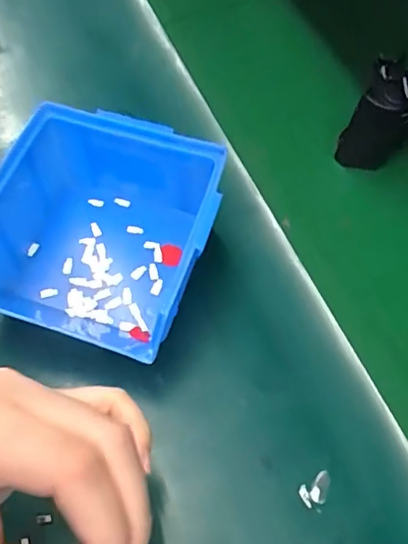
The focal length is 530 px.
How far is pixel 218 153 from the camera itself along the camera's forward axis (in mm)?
315

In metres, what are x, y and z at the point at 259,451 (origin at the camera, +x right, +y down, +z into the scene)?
(0.030, 0.100, 0.286)

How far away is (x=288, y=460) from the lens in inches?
11.23

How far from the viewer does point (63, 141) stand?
1.112ft

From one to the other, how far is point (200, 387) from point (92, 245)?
0.393 ft

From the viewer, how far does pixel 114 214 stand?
14.30 inches

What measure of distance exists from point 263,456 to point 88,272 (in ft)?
0.514

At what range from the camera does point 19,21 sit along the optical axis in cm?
48.4

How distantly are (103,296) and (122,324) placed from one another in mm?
23

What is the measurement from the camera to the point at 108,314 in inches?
12.74

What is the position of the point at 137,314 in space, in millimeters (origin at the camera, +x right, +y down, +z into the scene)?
(-43, 27, 324)

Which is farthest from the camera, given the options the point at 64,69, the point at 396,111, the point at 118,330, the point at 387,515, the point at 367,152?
the point at 64,69

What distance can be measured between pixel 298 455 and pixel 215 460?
4.6 centimetres

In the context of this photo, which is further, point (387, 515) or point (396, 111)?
point (396, 111)

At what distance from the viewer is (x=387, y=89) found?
360 millimetres

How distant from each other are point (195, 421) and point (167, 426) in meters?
0.016

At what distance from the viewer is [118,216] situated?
1.188ft

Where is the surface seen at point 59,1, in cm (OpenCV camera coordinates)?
(-13.4, -24.2, 49.5)

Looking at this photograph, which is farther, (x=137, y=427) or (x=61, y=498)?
(x=137, y=427)

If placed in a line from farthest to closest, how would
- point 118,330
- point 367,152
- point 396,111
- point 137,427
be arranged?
1. point 367,152
2. point 396,111
3. point 118,330
4. point 137,427

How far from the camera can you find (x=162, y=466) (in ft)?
0.910

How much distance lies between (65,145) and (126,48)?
0.535ft

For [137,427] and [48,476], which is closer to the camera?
[48,476]
